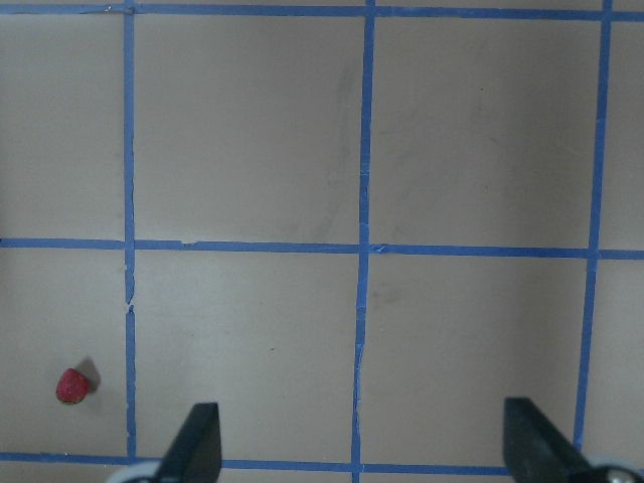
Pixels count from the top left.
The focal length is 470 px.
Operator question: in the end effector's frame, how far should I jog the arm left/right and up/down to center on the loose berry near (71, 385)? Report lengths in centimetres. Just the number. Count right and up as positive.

[-27, -12]

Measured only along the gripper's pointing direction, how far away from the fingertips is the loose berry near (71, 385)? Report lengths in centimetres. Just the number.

30

